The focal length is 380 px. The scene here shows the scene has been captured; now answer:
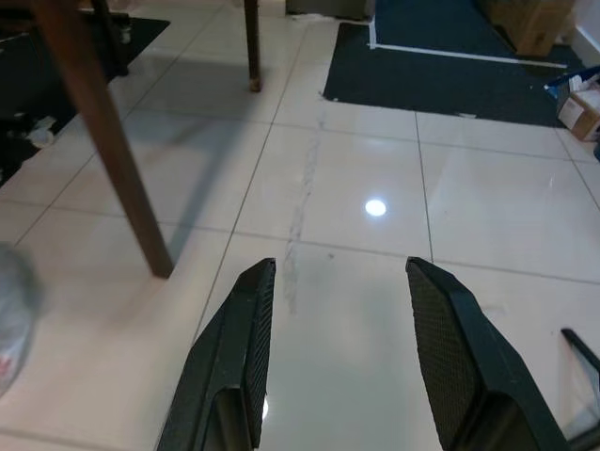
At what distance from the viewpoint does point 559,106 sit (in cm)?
141.0

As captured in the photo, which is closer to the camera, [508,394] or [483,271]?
[508,394]

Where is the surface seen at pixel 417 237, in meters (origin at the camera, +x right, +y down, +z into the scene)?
(0.301, 0.031, 0.983)

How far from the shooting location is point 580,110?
1289 millimetres

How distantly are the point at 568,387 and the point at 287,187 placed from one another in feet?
2.566

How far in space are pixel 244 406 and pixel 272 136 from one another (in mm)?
1234

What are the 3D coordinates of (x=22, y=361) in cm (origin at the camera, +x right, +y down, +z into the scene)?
(-54.6, 26.6, 75.2)

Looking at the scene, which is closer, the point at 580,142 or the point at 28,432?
the point at 28,432

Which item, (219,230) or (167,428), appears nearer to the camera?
(167,428)

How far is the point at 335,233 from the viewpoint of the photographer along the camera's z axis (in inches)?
38.77

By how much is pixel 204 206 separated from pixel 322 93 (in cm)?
69.5

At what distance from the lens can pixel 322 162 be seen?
116.8 centimetres

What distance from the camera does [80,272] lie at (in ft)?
2.921

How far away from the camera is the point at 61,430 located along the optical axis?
68.5 centimetres

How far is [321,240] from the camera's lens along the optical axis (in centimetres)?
96.7

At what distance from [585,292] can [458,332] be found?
103.9 cm

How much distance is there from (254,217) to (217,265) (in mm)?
170

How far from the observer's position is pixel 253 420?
0.238ft

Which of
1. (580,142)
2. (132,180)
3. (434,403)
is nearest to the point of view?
(434,403)

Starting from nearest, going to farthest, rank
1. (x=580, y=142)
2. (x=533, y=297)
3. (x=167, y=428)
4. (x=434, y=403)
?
(x=167, y=428) → (x=434, y=403) → (x=533, y=297) → (x=580, y=142)

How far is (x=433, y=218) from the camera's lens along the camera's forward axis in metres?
1.027

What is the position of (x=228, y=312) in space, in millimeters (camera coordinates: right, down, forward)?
(-16, 19, 83)

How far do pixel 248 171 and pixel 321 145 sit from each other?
25.8cm
